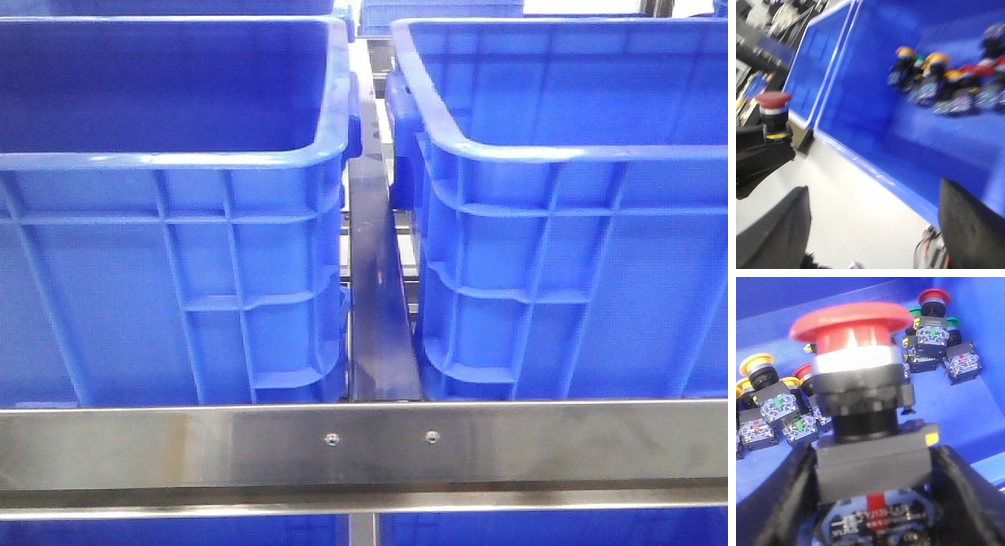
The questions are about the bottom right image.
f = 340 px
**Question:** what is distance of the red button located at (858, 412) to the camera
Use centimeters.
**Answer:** 10.3 cm

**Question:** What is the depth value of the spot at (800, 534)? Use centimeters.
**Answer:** 6.5 cm

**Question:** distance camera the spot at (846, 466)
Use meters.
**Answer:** 0.101 m

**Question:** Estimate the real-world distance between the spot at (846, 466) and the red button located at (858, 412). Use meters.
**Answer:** 0.016 m

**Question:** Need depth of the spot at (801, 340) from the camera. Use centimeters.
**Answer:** 11.3 cm

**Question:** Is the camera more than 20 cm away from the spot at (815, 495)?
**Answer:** Nope

